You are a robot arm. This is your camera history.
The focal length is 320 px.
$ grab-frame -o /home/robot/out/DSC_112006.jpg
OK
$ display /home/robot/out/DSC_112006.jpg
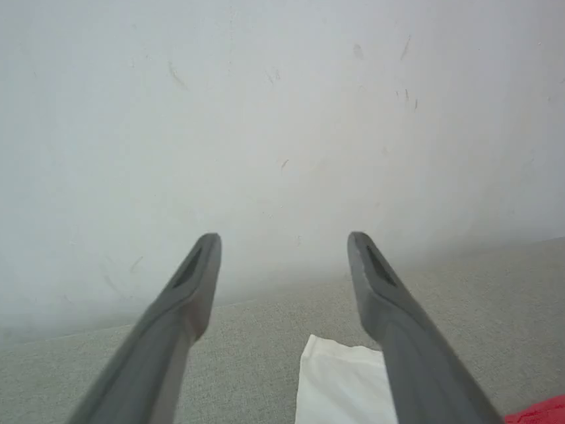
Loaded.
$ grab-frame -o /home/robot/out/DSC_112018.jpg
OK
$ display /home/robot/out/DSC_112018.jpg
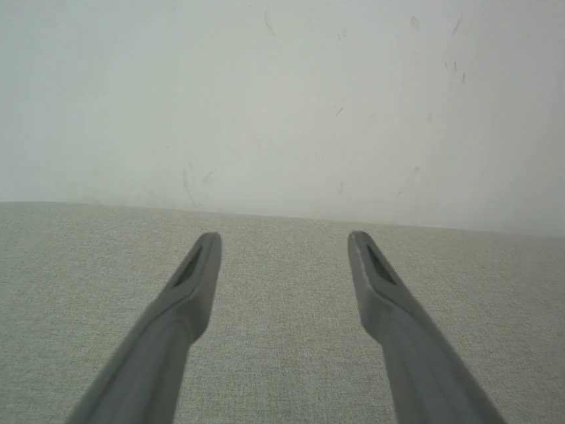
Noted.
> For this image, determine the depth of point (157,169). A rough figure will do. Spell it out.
Fifty-three centimetres.
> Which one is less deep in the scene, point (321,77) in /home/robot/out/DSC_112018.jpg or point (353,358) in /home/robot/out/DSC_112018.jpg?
Point (353,358) in /home/robot/out/DSC_112018.jpg.
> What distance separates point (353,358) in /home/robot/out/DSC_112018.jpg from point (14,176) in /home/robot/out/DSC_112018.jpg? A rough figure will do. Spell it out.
Fifty-eight centimetres.
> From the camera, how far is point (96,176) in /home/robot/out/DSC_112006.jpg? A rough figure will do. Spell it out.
Thirty-five centimetres.
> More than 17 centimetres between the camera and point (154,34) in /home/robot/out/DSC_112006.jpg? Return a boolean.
True
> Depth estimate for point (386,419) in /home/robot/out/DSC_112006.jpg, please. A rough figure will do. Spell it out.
Twenty-six centimetres.
